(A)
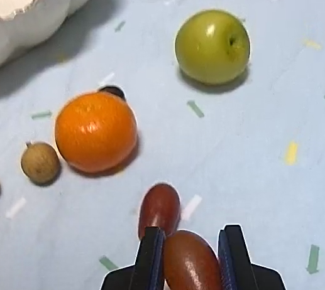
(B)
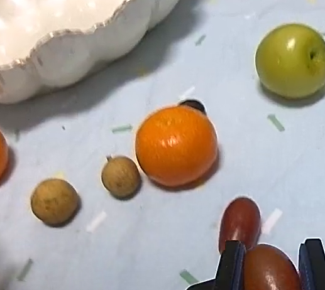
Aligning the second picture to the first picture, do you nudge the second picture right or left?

Left

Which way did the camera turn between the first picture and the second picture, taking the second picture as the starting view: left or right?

Right

